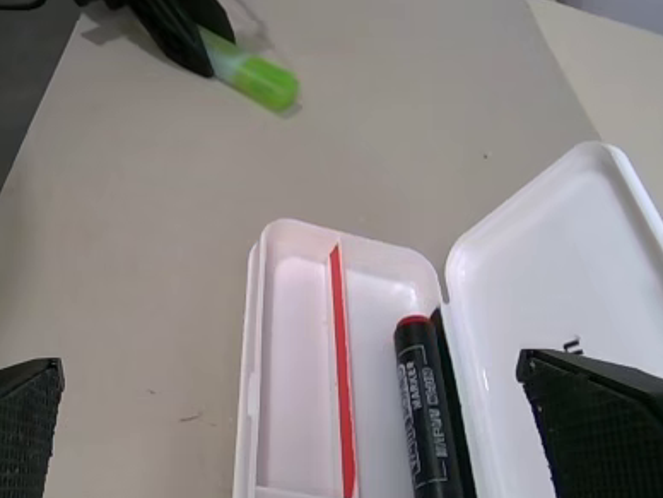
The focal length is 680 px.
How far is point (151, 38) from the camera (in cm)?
41.8
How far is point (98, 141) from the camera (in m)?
0.345
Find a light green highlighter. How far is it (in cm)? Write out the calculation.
Pixel: (252, 74)
Edge pixels: (209, 55), (296, 98)
Size in pixels = sqrt((296 - 209)^2 + (98 - 55)^2) = 97 px
Actual size: about 5.9 cm
Distance from the camera = focal length * actual size / size in pixels = 680 * 5.9 / 97 = 41.4 cm
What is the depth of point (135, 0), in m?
0.394
